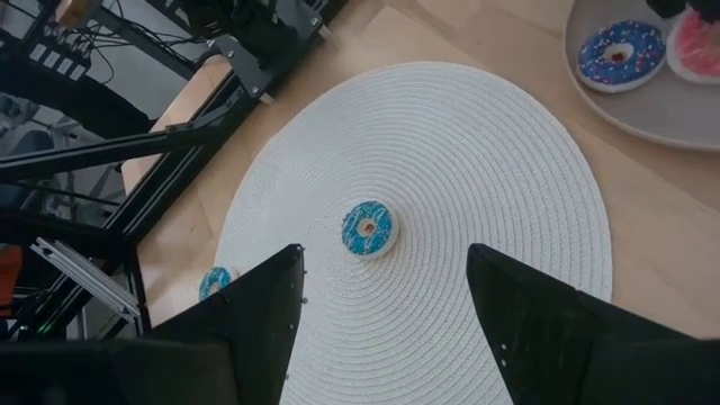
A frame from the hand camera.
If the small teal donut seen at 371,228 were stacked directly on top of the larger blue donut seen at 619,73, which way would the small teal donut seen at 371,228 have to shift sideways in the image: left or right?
Right

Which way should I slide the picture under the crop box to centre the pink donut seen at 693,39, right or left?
Left

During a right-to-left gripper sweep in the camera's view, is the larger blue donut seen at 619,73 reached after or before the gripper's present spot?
Before

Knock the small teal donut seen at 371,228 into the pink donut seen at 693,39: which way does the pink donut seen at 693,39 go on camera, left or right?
Right

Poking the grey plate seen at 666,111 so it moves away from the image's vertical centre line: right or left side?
Left

